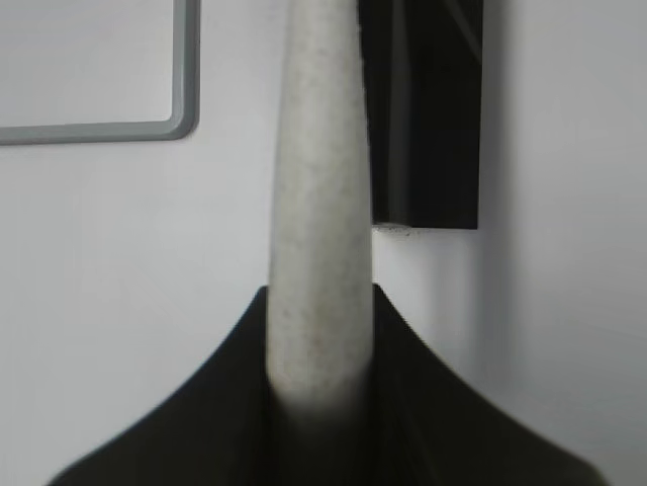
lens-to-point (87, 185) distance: 10.8 inches
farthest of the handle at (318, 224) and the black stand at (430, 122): the black stand
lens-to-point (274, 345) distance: 3.5 inches
